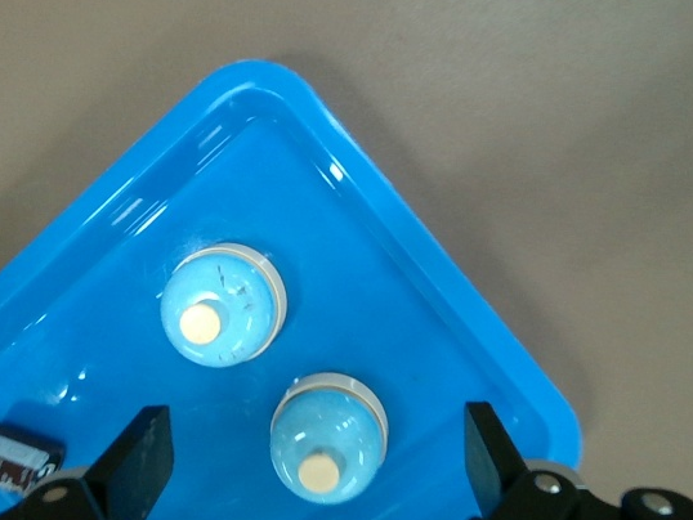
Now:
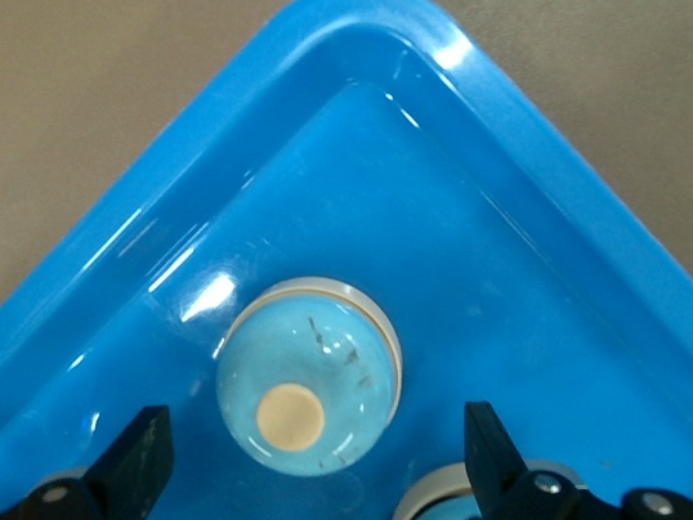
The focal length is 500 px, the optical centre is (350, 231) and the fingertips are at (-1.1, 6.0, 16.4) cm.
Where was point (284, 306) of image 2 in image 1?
[203, 259]
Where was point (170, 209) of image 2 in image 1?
[141, 190]
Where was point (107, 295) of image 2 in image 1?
[97, 243]
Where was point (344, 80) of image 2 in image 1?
[253, 117]
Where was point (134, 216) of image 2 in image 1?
[116, 194]
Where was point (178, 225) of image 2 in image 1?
[145, 201]
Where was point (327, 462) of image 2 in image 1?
[224, 356]
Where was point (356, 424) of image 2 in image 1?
[244, 332]
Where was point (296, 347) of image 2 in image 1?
[207, 284]
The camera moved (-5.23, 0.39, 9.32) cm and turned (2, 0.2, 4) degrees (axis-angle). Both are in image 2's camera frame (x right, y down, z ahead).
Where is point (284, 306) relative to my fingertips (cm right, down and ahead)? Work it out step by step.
Match in image 1: (203, 259)
Lens distortion: small
Without the rotation = (203, 259) rotated by (-2, -0.2, -4) degrees = (204, 287)
Shift in x = 204 - 284 = -80 px
Pixels from centre = 204 - 350 = -146 px
Depth = (focal length * move right - pixels from centre * move ahead) / shift = (500 * (-5.23) - (-146) * 9.32) / (-80) = (-2615 - (-1360.72)) / (-80) = -1254.28 / (-80) = 15.7 cm
Right of the camera = (x - centre x) * depth / focal length = (284 - 350) * 15.7 / 500 = -2.1 cm
Down from the camera = (y - centre y) * depth / focal length = (306 - 231) * 15.7 / 500 = 2.4 cm
From the fingertips = (right, down, depth) - fingertips = (-2.1, 2.4, 15.7) - (-1.1, 6.0, 16.4) = (-1.0, -3.6, -0.7) cm
Between the fingers? no
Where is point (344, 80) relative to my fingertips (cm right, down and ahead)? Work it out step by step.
Match in image 1: (253, 117)
Lens distortion: small
Without the rotation = (253, 117) rotated by (-2, -0.2, -4) degrees = (245, 142)
Shift in x = 245 - 344 = -99 px
Pixels from centre = 245 - 350 = -105 px
Depth = (focal length * move right - pixels from centre * move ahead) / shift = (500 * (-5.23) - (-105) * 9.32) / (-99) = (-2615 - (-978.6)) / (-99) = -1636.4 / (-99) = 16.5 cm
Right of the camera = (x - centre x) * depth / focal length = (344 - 350) * 16.5 / 500 = -0.2 cm
Down from the camera = (y - centre y) * depth / focal length = (80 - 231) * 16.5 / 500 = -5.0 cm
From the fingertips = (right, down, depth) - fingertips = (-0.2, -5.0, 16.5) - (-1.1, 6.0, 16.4) = (0.9, -11.0, 0.1) cm
Between the fingers? no
